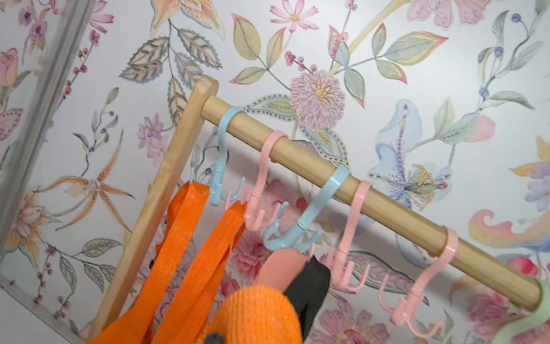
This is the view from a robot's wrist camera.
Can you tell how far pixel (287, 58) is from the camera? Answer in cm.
Maybe 67.5 centimetres.
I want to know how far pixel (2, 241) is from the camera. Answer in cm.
Roughly 79.0 centimetres from the viewpoint.
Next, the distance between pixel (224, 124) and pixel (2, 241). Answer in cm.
About 66.5 centimetres apart.
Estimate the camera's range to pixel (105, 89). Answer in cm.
Looks like 72.2 centimetres.
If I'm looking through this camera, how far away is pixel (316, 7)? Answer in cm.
Depth: 65.5 centimetres.
